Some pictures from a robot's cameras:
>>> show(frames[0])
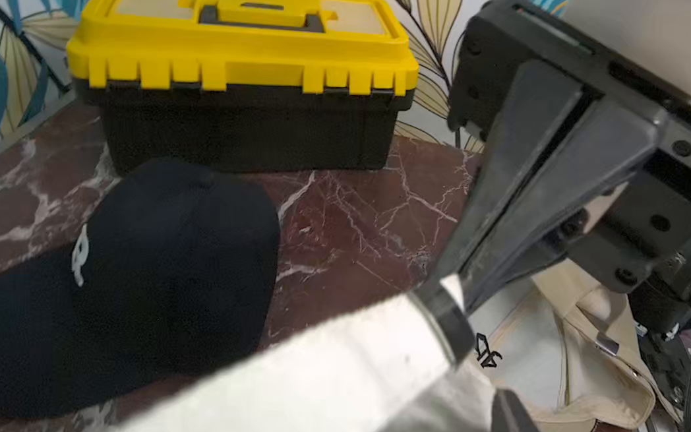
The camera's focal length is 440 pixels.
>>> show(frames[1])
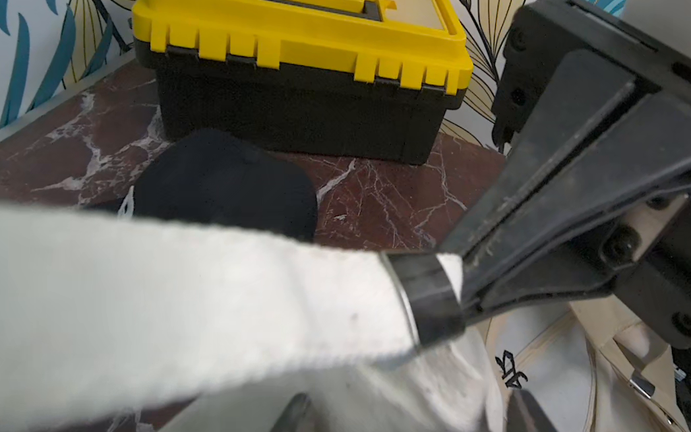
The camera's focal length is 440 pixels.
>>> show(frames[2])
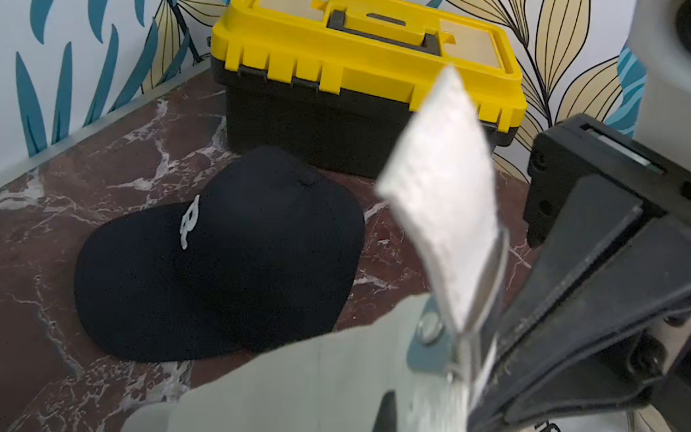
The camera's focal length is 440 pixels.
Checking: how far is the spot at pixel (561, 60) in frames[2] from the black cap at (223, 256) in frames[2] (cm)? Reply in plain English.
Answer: In the real scene, the spot at pixel (561, 60) in frames[2] and the black cap at (223, 256) in frames[2] are separated by 50.4 cm, point to point.
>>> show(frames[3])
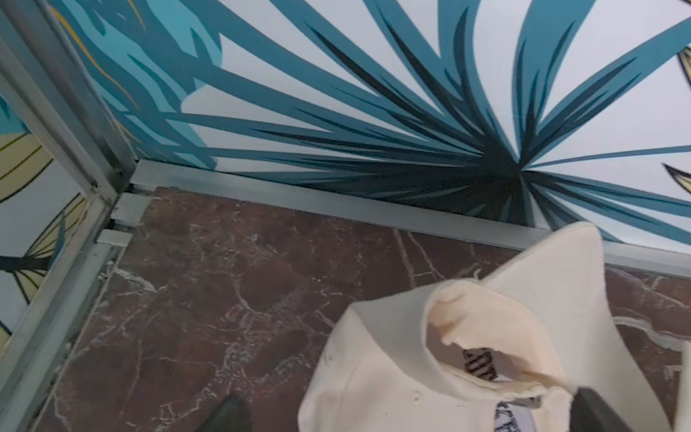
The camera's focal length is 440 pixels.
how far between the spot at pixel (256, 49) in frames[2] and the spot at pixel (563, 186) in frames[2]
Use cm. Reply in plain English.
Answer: The distance of the spot at pixel (256, 49) in frames[2] from the spot at pixel (563, 186) in frames[2] is about 38.3 cm.
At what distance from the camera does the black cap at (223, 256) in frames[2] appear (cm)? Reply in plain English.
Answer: The photo places the black cap at (223, 256) in frames[2] at a depth of 38.3 cm.
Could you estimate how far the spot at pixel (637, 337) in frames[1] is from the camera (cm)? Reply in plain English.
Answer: The scene depth at the spot at pixel (637, 337) in frames[1] is 40.7 cm.
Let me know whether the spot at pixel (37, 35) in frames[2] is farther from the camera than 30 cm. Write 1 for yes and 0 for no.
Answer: 1
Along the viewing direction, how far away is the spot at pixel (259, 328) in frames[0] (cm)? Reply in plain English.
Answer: The distance between the lens and the spot at pixel (259, 328) in frames[0] is 40.7 cm.
